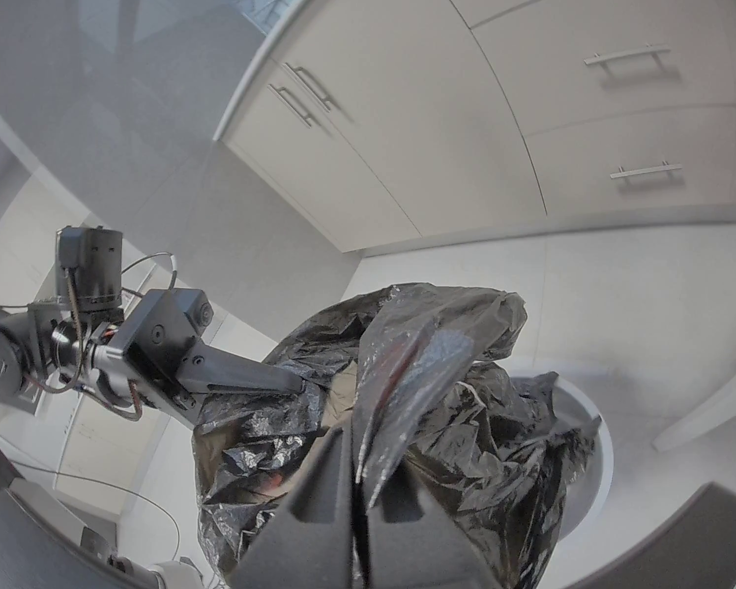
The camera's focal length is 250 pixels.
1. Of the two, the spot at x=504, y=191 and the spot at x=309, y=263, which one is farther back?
The spot at x=309, y=263.
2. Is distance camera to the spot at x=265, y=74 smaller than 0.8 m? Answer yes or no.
Yes.
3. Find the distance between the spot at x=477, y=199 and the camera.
0.585 m.
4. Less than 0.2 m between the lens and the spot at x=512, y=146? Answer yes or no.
No.
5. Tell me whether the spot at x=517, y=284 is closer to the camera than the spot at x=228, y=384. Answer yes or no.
No.
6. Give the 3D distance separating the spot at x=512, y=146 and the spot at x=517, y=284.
0.345 m.
